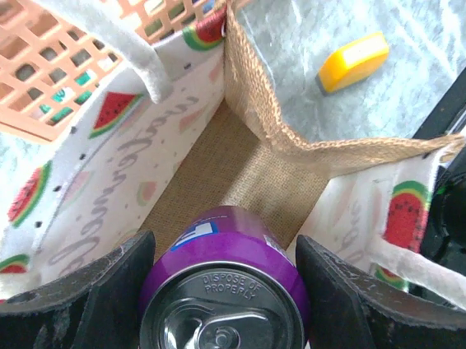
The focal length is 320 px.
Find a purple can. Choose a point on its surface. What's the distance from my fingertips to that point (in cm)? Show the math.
Where the fingertips would meet: at (232, 240), depth ≈ 14.9 cm
Purple can: at (224, 304), depth ≈ 10.0 cm
Forward = object depth − fingertip depth = 10.0 − 14.9 = -4.9 cm
Right of the fingertips ≈ -0.3 cm
Down from the fingertips ≈ 1.4 cm
Straight-line distance = √(forward² + right² + down²) = √((-4.9)² + (-0.3)² + 1.4²) = 5.1 cm
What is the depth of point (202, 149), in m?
0.273
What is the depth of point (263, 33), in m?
0.278
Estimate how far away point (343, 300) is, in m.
0.085
